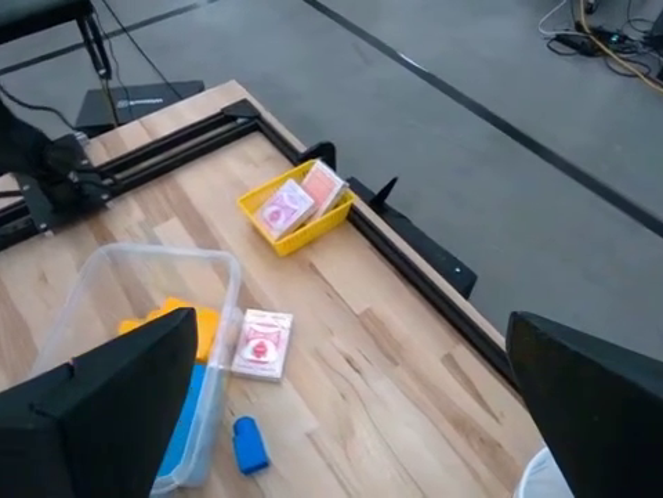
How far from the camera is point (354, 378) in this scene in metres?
0.589

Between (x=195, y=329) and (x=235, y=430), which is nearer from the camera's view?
(x=195, y=329)

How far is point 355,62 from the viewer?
99.84 inches

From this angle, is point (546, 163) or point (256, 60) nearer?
point (546, 163)

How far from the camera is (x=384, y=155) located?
2.090 meters

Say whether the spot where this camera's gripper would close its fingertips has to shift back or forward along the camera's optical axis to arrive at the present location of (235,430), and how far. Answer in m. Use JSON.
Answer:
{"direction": "forward", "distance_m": 0.417}

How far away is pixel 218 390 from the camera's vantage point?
1.738 ft

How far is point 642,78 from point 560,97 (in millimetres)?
490

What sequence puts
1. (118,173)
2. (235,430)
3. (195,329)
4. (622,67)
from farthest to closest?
(622,67) > (118,173) > (235,430) > (195,329)

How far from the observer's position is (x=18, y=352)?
23.81 inches

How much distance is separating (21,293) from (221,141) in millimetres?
422

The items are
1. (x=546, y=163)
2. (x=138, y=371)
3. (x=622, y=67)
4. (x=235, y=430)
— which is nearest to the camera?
(x=138, y=371)

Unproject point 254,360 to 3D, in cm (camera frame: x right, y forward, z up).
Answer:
(-10.0, 58.3, -14.5)

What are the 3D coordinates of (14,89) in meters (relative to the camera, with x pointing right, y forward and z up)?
(-1.729, 2.365, 0.870)

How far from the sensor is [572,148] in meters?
2.108

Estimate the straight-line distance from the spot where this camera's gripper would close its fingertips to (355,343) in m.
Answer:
0.520

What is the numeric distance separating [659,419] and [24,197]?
884 millimetres

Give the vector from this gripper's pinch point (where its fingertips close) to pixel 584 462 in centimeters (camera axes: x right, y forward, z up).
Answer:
(4.0, -2.6, -2.0)

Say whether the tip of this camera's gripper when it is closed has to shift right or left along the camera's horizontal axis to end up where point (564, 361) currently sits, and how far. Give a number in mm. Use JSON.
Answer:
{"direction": "right", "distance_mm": 39}

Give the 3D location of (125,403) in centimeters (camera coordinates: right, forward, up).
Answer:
(-3.4, 7.2, -2.5)

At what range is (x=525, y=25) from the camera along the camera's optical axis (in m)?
2.750

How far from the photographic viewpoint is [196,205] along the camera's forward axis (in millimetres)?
766

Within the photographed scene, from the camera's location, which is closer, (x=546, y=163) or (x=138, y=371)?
(x=138, y=371)

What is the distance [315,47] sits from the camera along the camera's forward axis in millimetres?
2626

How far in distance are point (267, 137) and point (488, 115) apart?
1.716 metres

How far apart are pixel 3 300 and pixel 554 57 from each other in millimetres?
2818

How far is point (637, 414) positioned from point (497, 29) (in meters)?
3.115
